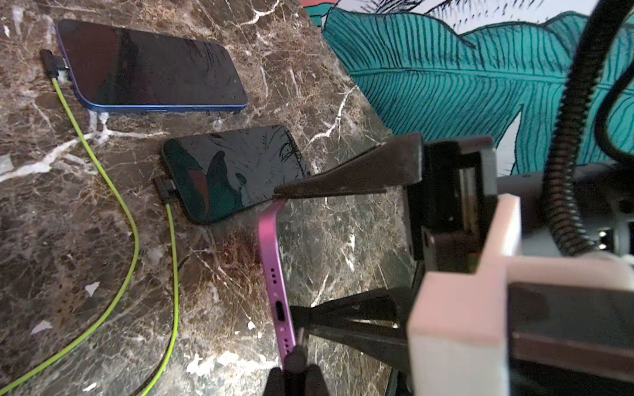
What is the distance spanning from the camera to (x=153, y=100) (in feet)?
0.76

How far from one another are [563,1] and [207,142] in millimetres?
491

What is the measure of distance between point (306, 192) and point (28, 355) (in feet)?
0.54

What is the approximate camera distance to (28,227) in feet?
0.51

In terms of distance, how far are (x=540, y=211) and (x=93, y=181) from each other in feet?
0.83

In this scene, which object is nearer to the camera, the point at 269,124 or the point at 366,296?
the point at 366,296

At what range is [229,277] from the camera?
227mm

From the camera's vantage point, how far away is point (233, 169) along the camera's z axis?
0.866 feet

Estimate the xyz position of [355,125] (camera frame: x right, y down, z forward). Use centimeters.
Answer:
(5.6, -10.3, 45.8)

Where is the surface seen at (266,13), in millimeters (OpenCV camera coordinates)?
(-71, -236, 411)

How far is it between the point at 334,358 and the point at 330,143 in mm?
243

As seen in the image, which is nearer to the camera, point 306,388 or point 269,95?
point 306,388

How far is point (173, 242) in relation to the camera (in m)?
0.20

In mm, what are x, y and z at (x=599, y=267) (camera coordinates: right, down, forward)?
(69, 16, 77)

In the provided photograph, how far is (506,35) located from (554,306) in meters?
0.52

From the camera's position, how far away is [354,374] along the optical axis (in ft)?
0.91

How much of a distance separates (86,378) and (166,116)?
0.19 meters

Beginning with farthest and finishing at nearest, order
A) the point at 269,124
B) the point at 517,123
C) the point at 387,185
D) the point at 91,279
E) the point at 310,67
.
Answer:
the point at 517,123 → the point at 310,67 → the point at 269,124 → the point at 91,279 → the point at 387,185

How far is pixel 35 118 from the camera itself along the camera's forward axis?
0.585 ft

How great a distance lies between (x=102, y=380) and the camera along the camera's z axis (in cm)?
15.2

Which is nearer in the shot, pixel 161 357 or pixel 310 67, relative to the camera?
pixel 161 357

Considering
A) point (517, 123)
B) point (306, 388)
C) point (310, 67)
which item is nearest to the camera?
point (306, 388)

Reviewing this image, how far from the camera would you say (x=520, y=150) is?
537 mm
